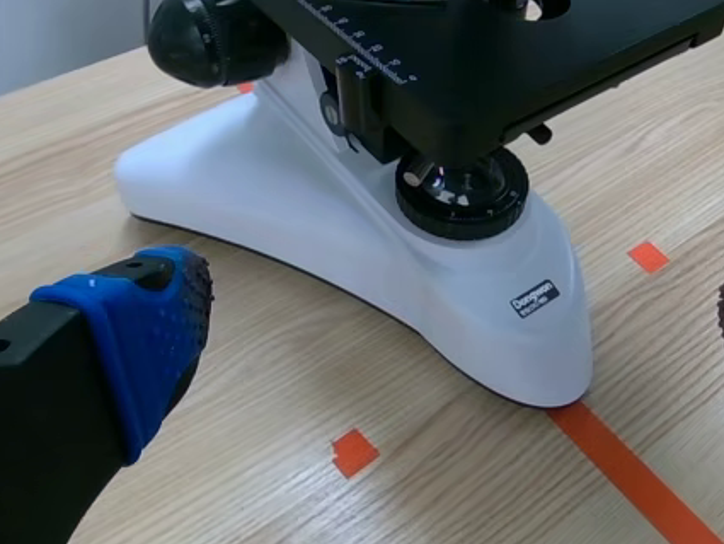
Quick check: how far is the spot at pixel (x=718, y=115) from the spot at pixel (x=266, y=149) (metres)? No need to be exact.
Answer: 0.33 meters
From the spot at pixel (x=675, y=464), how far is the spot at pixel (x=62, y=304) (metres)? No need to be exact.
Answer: 0.31 meters
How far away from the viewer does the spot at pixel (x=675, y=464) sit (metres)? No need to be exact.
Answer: 0.31 meters
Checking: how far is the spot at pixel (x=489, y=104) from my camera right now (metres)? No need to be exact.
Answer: 0.21 meters
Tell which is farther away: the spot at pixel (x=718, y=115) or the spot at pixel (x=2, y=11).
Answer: the spot at pixel (x=2, y=11)
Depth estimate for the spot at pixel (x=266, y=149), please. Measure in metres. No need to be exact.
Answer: 0.37 meters
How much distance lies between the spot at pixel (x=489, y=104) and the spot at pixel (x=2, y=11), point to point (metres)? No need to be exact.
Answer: 1.38 meters
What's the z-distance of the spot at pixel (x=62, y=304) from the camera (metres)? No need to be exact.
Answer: 0.09 meters
